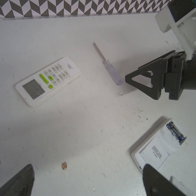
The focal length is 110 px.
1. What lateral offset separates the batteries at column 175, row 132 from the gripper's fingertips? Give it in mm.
Estimate: 214 millimeters to the right.
